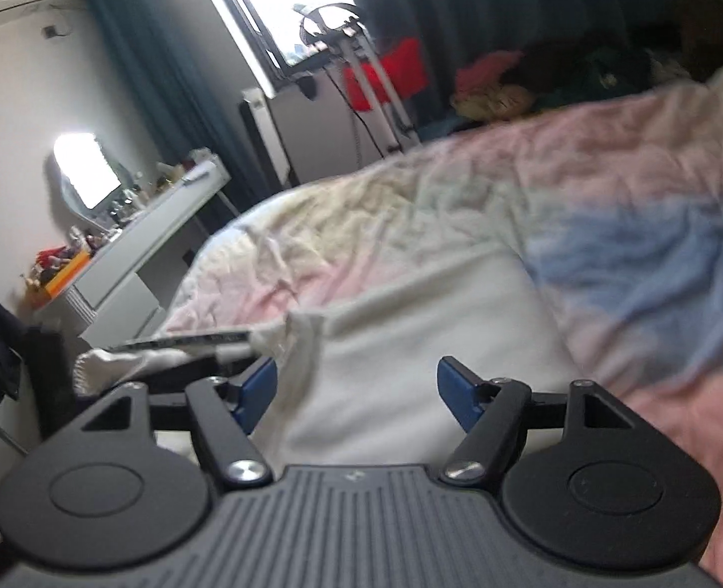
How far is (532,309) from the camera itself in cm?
26.9

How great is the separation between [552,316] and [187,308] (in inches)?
21.35

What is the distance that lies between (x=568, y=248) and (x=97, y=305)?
4.559 feet

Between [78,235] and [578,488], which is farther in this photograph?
[78,235]

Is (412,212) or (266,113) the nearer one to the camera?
(412,212)

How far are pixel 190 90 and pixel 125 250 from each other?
3.614 feet

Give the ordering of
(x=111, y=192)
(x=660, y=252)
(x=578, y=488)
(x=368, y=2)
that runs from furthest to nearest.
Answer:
(x=111, y=192), (x=368, y=2), (x=660, y=252), (x=578, y=488)

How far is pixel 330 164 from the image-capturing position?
190.8 cm

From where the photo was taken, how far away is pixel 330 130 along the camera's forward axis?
179.8 centimetres

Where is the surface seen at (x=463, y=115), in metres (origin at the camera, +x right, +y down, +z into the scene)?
(0.381, -0.663, 1.248)

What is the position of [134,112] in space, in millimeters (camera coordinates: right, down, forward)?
(-1442, -1137, 1845)

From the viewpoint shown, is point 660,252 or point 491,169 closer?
point 660,252

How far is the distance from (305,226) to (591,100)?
2.956 feet

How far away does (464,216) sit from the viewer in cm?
44.8

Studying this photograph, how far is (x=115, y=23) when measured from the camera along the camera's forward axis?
4.927 ft

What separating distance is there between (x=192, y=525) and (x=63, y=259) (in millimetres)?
1538

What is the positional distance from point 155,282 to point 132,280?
1.932ft

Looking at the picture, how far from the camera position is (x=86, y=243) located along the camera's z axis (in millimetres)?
1271

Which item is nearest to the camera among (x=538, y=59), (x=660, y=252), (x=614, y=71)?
(x=660, y=252)

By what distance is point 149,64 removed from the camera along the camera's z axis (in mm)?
1678

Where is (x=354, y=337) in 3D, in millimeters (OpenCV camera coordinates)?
(-6, 39, 338)

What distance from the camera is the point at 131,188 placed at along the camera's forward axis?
167.5cm

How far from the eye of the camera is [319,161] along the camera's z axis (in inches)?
75.47
